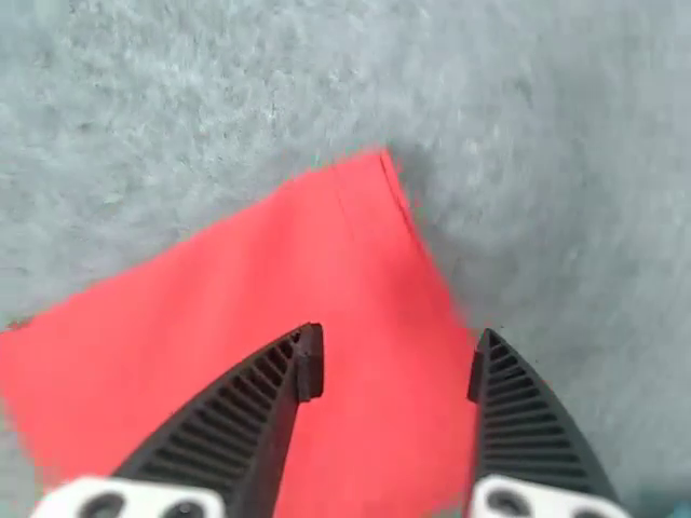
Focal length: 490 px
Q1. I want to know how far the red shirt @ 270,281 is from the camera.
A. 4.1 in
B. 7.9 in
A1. B

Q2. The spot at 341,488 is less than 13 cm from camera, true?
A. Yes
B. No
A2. B

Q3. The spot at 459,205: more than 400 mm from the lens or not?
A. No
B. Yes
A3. A

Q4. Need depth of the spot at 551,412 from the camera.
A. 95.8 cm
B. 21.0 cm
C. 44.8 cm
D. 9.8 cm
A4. D

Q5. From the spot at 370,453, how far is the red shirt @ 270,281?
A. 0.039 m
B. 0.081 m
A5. B

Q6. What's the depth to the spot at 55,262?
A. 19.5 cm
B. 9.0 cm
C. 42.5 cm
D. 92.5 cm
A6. A

